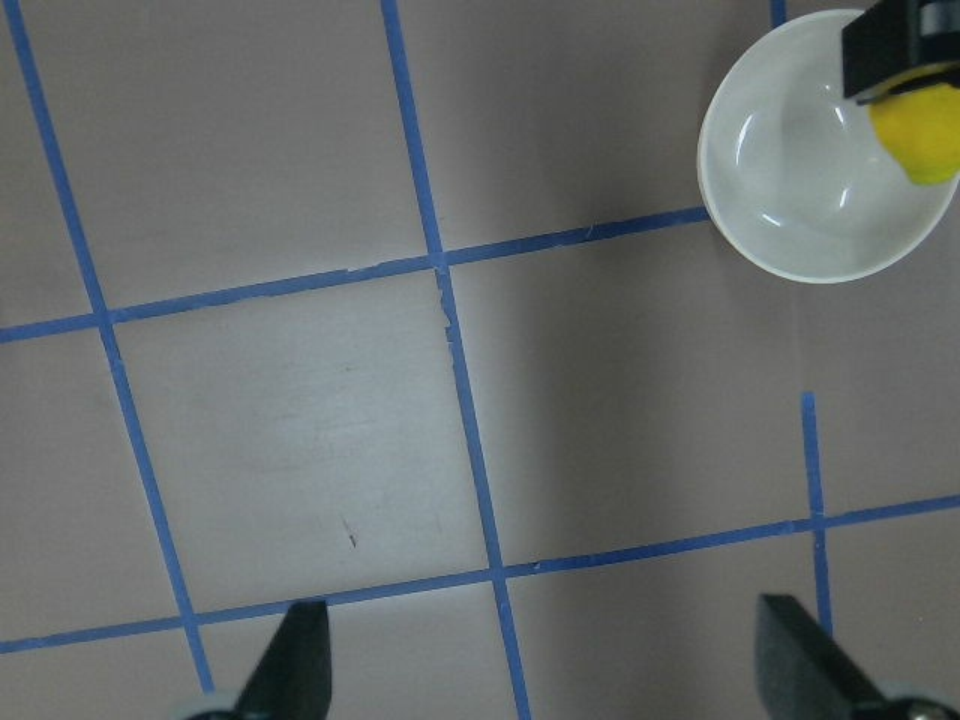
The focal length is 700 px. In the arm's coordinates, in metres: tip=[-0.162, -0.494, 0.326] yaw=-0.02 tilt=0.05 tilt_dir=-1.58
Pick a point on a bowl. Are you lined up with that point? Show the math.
Bowl: at (804, 194)
Spot straight below the gripper: (504, 365)
Gap right in the image ≈ 0.199 m
Gap up in the image ≈ 0.113 m
Image right, in the arm's axes = (cos(yaw), sin(yaw)) = (cos(-0.02), sin(-0.02)) = (1.000, -0.020)
Image up, in the arm's axes = (-sin(yaw), cos(yaw)) = (0.020, 1.000)
Move = gap right * image right + gap up * image up = 0.199 * (1.000, -0.020) + 0.113 * (0.020, 1.000) = (0.201, 0.109) m
Goal = tip + move = (-0.162, -0.494) + (0.201, 0.109) = (0.039, -0.385) m
Distance to move = sqrt(0.201^2 + 0.109^2) = 0.229 m
Lined up (within 0.02 m)? 0.229 >= 0.02, so no
